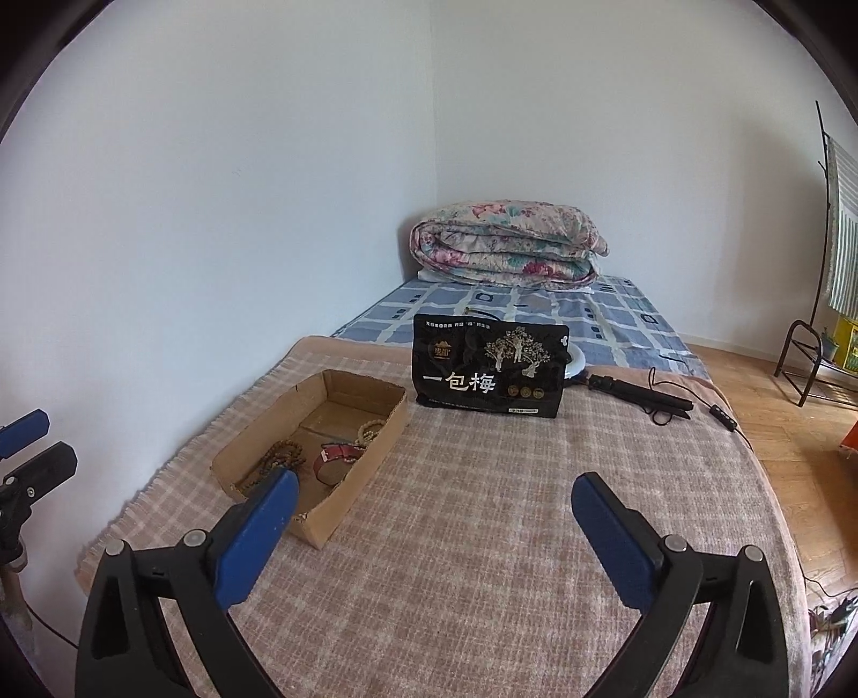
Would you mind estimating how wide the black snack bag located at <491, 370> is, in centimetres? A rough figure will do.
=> 15 cm wide.
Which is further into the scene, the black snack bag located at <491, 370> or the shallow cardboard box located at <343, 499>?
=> I think the black snack bag.
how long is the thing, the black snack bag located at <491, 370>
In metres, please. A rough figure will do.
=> It's about 0.24 m long.
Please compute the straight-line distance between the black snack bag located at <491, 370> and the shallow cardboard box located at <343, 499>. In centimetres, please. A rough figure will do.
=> Approximately 29 cm.
